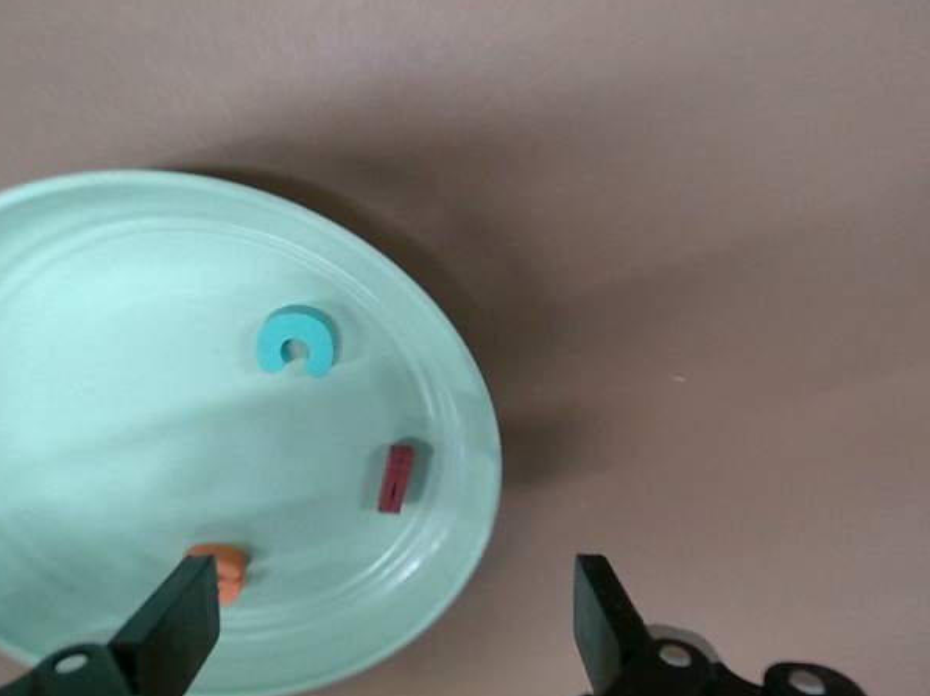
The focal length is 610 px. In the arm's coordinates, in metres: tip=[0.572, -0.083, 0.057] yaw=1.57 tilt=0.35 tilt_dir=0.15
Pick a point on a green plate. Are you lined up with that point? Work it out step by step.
Green plate: pixel (114, 433)
Going straight down, the gripper lands at: (397, 460)
Gap right in the picture: about -0.096 m
Gap up in the picture: about 0.013 m
Picture right, in the arm's axes = (cos(yaw), sin(yaw)) = (cos(1.57), sin(1.57)) = (0.001, 1.000)
Picture up, in the arm's axes = (-sin(yaw), cos(yaw)) = (-1.000, 0.001)
Move = gap right * picture right + gap up * picture up = -0.096 * (0.001, 1.000) + 0.013 * (-1.000, 0.001) = (-0.013, -0.096) m
Target = tip + move = (0.572, -0.083) + (-0.013, -0.096) = (0.559, -0.179) m
Distance to move = sqrt((-0.013)^2 + (-0.096)^2) = 0.097 m
Lined up (within 0.02 m)? 0.097 >= 0.02, so no
